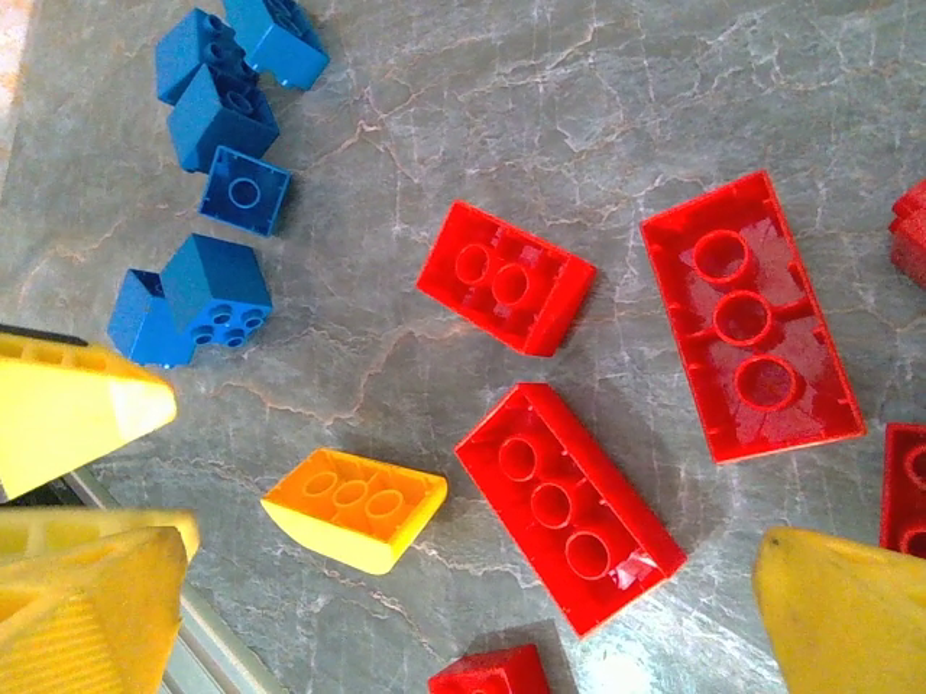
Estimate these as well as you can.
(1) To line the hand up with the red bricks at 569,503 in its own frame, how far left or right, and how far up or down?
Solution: Right: 1.1 inches and down: 1.6 inches.
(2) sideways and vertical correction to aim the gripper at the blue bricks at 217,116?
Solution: Left: 4.5 inches and up: 2.1 inches.
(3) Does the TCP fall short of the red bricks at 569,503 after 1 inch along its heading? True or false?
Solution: True.
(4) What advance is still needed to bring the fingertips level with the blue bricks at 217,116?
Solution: Roughly 8.0 inches.
